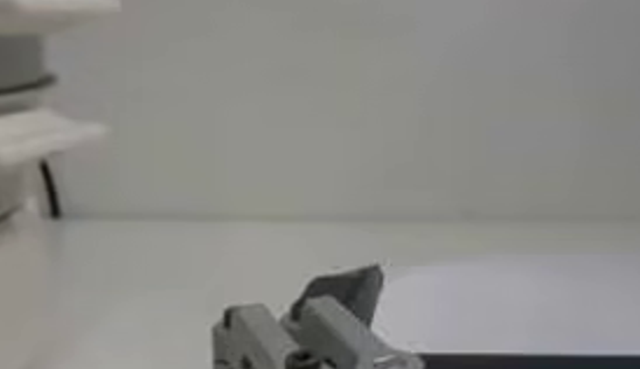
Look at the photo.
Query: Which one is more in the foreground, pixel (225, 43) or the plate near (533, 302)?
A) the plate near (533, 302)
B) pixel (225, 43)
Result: A) the plate near (533, 302)
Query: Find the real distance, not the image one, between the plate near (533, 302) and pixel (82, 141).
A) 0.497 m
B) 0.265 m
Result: B) 0.265 m
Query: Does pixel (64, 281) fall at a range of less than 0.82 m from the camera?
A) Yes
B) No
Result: A) Yes
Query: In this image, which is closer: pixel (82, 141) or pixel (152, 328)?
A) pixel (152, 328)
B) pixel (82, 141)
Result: B) pixel (82, 141)
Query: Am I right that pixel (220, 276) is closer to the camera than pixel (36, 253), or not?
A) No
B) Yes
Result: A) No
